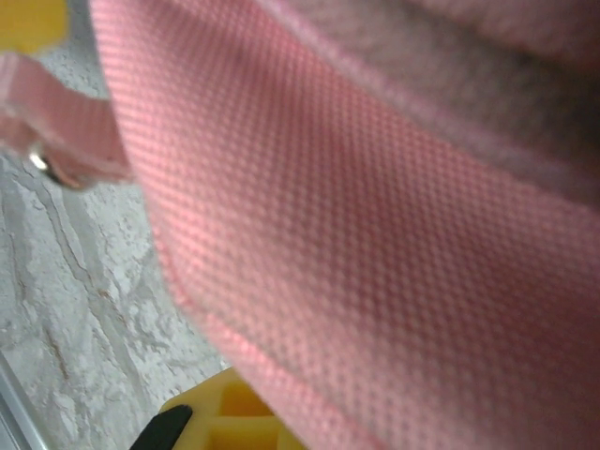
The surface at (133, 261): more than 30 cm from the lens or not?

nope

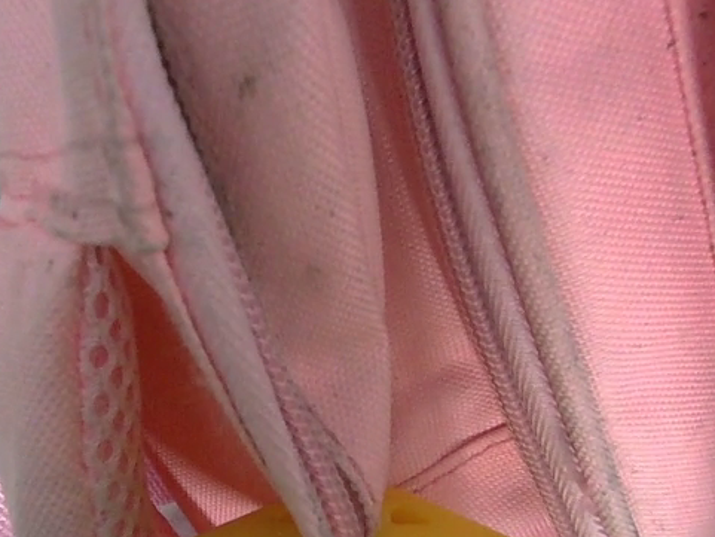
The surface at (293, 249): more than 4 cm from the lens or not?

yep

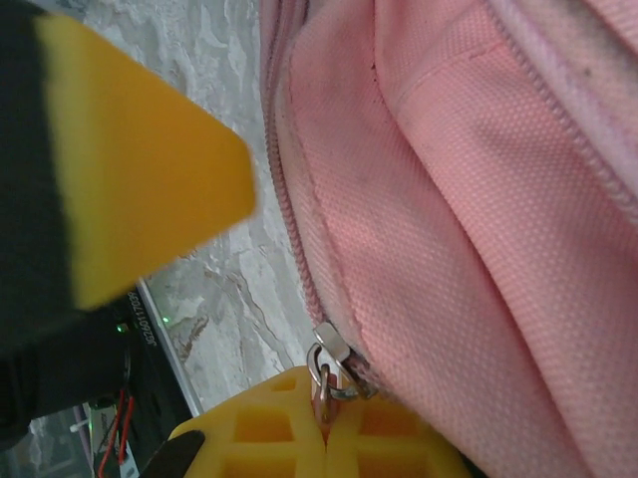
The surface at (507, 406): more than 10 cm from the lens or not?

nope

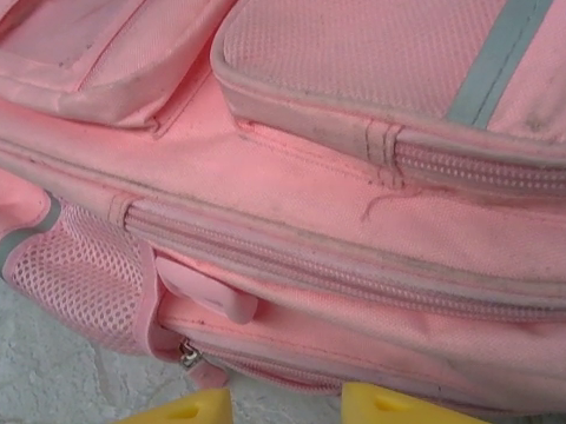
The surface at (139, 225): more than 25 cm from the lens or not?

nope

